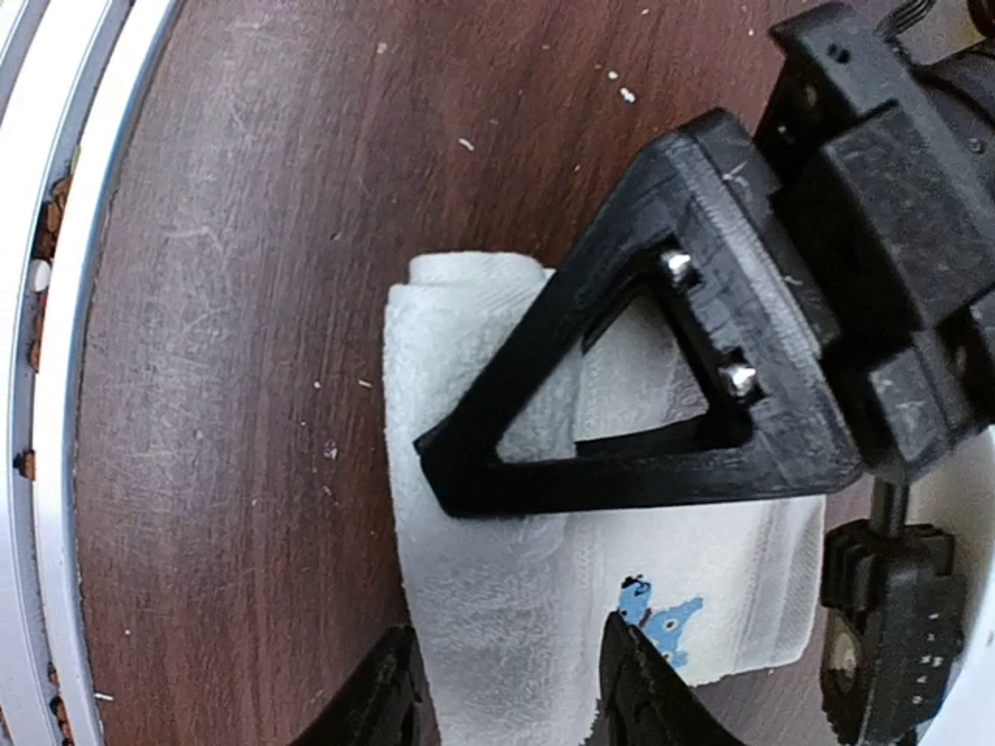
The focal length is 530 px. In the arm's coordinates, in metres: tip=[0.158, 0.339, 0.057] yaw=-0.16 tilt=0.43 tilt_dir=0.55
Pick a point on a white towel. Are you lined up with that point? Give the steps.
White towel: at (513, 597)
Going straight down, the gripper lands at: (483, 601)
Gap right in the image ~ 0.006 m
Gap up in the image ~ 0.000 m
Image right, in the arm's axes = (cos(yaw), sin(yaw)) = (cos(-0.16), sin(-0.16)) = (0.987, -0.159)
Image up, in the arm's axes = (-sin(yaw), cos(yaw)) = (0.159, 0.987)
Move = gap right * image right + gap up * image up = 0.006 * (0.987, -0.159) + 0.000 * (0.159, 0.987) = (0.006, -0.001) m
New position = tip + move = (0.158, 0.339) + (0.006, -0.001) = (0.164, 0.338) m
Distance to move = sqrt(0.006**2 + (-0.001)**2) = 0.006 m
Lined up (within 0.02 m)? 0.006 < 0.02, so yes
